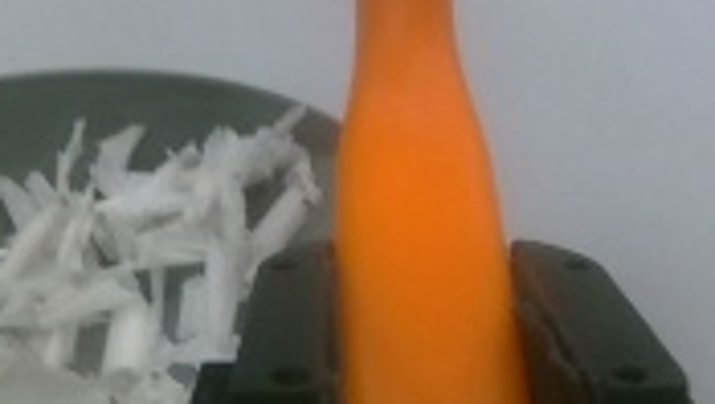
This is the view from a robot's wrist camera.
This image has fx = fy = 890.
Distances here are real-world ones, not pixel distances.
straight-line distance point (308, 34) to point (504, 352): 18 cm
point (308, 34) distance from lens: 26 cm
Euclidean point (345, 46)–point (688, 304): 12 cm
